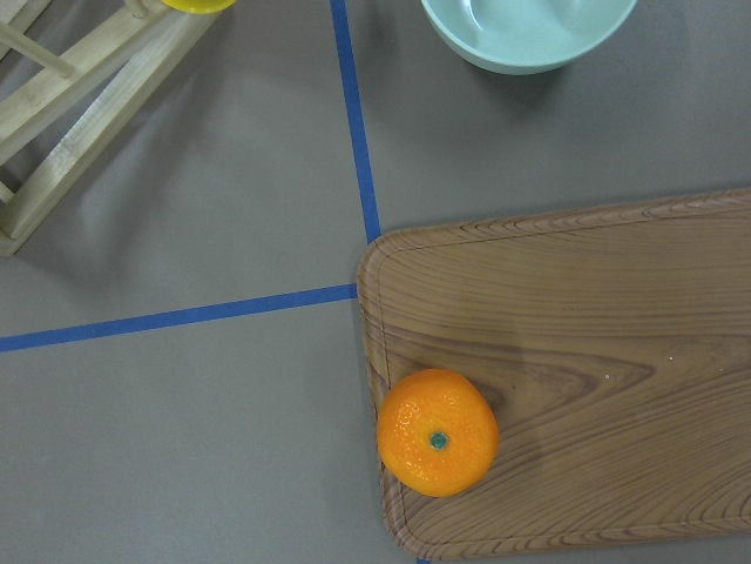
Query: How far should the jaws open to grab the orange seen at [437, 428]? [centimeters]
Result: 6.9 cm
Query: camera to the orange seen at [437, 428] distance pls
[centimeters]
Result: 29.7 cm
